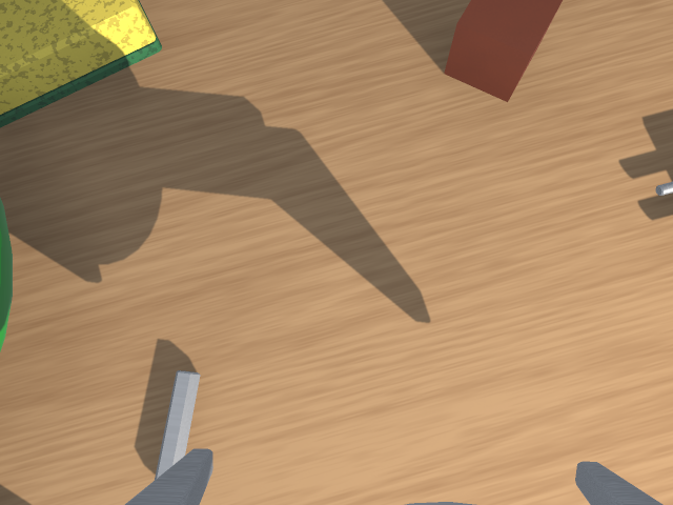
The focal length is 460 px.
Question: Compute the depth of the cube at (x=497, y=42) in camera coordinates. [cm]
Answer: 18.3

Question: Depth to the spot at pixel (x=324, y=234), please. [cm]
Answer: 20.0

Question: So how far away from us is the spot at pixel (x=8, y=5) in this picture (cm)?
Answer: 20.7

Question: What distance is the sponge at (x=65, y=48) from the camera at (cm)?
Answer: 20.3

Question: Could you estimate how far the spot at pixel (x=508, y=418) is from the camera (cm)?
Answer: 17.7

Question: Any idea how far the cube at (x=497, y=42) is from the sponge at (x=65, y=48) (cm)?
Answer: 18.3

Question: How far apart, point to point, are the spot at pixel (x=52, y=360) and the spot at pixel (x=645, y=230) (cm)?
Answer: 25.2

